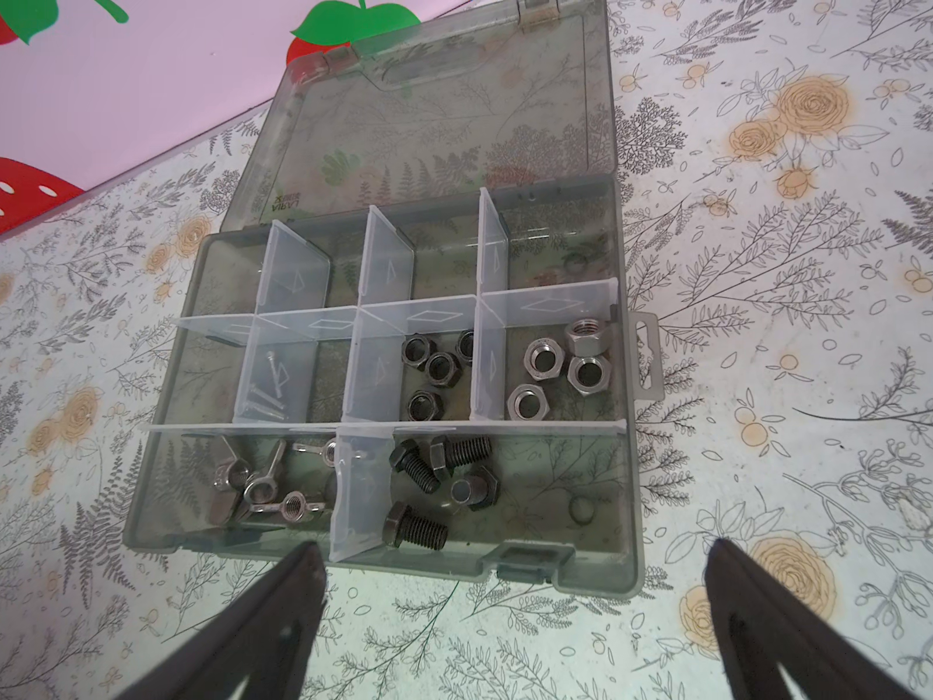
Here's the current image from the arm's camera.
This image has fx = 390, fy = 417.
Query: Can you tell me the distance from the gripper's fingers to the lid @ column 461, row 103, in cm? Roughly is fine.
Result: 34
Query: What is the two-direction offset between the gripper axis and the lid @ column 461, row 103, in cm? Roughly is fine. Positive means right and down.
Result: (-5, -11)
